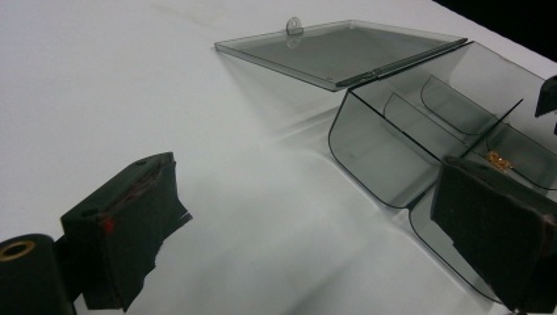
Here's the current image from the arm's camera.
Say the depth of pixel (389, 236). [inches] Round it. Approximately 6 inches
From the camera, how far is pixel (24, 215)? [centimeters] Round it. Approximately 12 centimeters
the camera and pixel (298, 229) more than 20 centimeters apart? No
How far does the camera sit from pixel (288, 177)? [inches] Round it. Approximately 6 inches
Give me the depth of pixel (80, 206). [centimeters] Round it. Approximately 6 centimeters
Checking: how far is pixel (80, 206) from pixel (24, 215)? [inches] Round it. Approximately 3 inches
